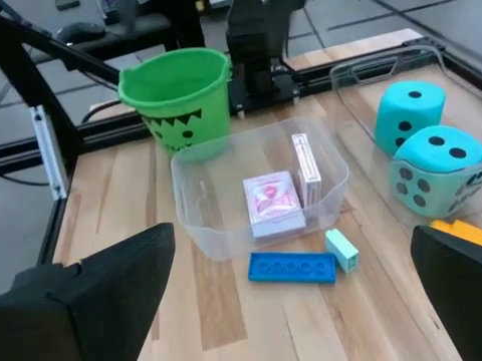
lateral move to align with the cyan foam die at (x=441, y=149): right by 0.192 m
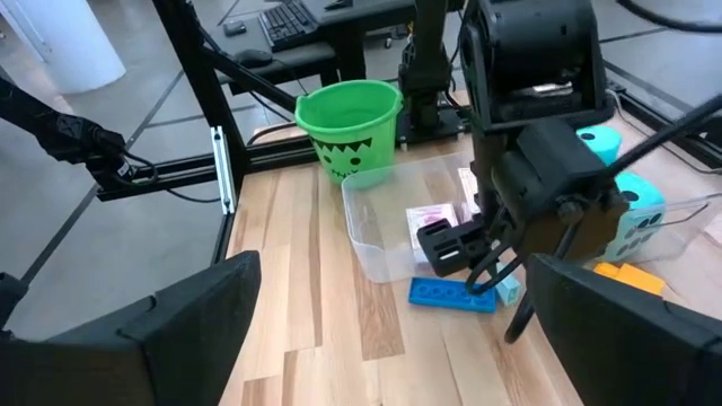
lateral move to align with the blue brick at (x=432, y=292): right by 0.074 m
